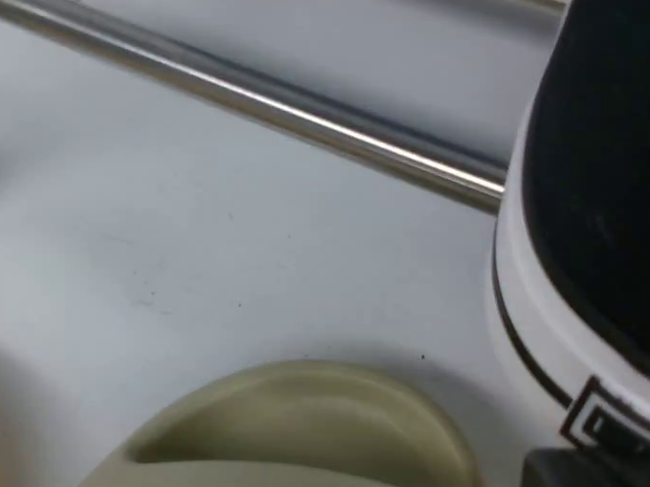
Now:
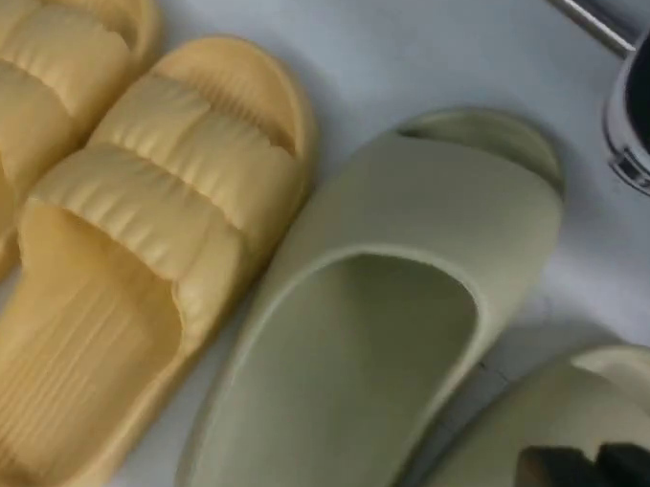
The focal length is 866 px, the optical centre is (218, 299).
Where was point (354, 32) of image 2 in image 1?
[65, 276]
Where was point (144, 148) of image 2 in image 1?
out of view
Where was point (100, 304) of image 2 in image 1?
out of view
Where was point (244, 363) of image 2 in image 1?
out of view
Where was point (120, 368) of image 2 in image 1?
out of view
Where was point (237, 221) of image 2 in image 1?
out of view
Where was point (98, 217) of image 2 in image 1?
out of view
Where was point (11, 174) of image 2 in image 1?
out of view
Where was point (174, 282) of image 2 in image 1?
out of view
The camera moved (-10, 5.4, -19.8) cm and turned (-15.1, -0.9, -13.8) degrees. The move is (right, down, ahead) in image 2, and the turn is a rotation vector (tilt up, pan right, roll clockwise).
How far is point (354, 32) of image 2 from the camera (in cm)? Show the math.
Match in image 1: (65, 276)
Lens distortion: small
Corrected for the turn = (65, 276) rotated by (15.1, 0.9, 13.8) degrees = (111, 6)
Shift in x = 111 - 354 = -243 px
Pixels from centre = 111 - 218 = -107 px
Depth = (focal length × move right - pixels from centre × move ahead) / shift = (866 × (-10) - (-107) × (-19.8)) / (-243) = (-8660 - 2118.6) / (-243) = -10778.6 / (-243) = 44.4 cm
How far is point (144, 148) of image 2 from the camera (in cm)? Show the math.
Match in image 1: out of view, so can't triangulate
Estimated depth ≈ 37.3 cm
